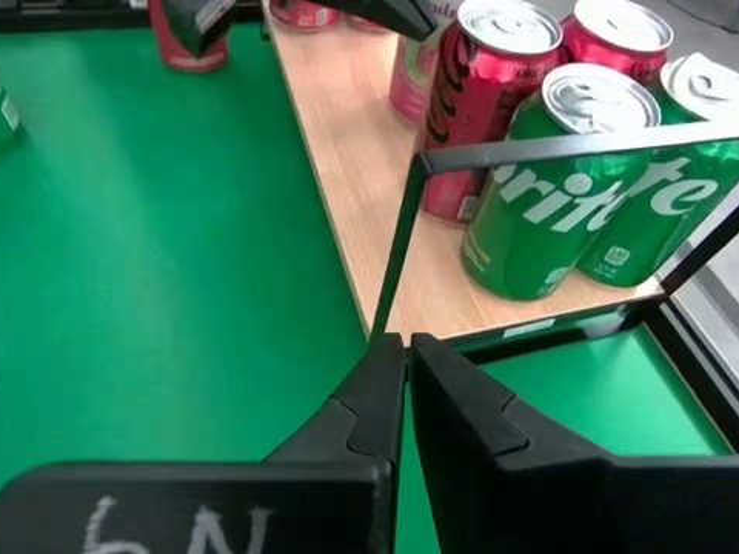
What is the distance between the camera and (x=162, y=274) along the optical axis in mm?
332

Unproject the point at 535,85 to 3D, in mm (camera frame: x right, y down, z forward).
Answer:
(82, -95, 245)

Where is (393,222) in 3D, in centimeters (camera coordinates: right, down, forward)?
(1.5, -3.6, 32.6)

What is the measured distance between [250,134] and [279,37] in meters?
0.10

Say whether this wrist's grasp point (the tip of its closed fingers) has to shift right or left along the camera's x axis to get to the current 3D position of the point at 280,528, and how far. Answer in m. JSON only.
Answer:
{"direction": "left", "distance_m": 0.016}

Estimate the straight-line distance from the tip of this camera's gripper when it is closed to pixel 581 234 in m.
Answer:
0.16

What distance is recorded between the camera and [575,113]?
0.20 meters

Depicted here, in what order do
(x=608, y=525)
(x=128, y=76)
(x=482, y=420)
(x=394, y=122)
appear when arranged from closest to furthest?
(x=608, y=525) < (x=482, y=420) < (x=394, y=122) < (x=128, y=76)

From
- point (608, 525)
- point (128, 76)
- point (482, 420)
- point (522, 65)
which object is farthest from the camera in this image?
point (128, 76)

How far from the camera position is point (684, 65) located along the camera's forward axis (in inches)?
9.30

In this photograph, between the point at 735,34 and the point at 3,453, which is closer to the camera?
the point at 3,453

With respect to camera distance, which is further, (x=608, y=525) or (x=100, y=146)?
(x=100, y=146)

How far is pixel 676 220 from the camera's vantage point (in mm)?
254

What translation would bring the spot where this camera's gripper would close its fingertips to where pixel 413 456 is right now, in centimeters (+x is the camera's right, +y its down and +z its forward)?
(1.5, 8.4, 17.4)

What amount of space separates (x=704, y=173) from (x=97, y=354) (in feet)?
1.10

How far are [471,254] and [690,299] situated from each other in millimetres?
1482

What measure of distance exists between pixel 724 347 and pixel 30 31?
5.441 ft

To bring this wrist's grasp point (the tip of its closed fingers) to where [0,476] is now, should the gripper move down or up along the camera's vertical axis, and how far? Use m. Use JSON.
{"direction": "down", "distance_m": 0.085}

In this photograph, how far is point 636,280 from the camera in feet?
0.98

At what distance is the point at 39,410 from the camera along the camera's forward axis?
27.3 cm

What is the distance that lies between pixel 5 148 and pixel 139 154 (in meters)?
0.10

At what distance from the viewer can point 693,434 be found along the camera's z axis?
0.31 m

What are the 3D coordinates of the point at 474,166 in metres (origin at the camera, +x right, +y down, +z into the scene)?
(0.035, -0.037, 0.167)

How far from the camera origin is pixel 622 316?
1.151 ft

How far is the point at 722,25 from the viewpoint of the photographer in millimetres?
2499

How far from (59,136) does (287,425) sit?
12.01 inches

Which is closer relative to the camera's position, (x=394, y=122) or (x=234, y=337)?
(x=234, y=337)
